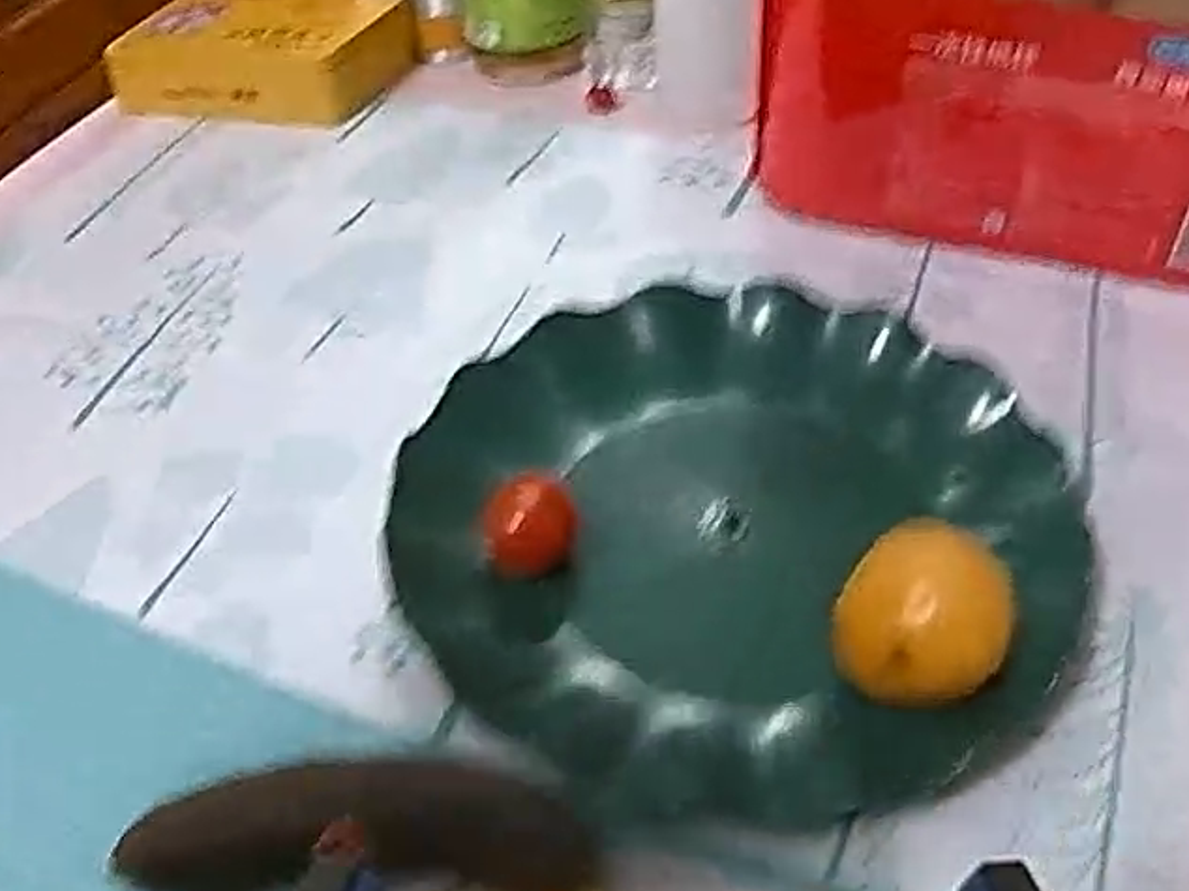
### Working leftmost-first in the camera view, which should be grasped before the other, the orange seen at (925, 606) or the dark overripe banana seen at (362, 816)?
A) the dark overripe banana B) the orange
A)

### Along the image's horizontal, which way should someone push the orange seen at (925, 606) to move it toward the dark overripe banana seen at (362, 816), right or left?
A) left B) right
A)

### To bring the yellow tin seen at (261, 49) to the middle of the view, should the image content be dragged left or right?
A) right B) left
A)

